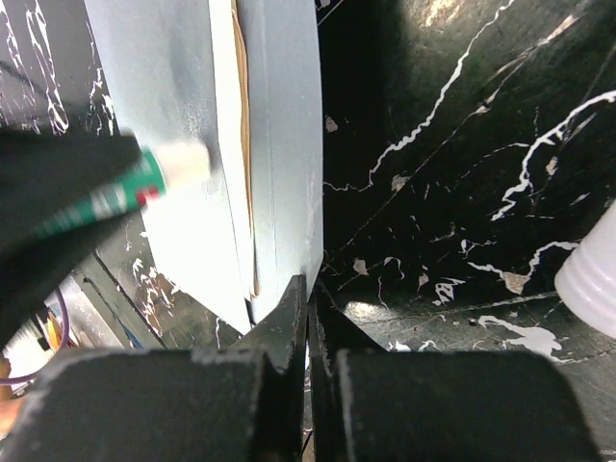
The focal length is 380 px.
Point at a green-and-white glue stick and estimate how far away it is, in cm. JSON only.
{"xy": [180, 164], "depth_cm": 14.7}
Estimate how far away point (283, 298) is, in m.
0.118
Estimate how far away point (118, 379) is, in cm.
3.3
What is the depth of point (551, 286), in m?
0.091
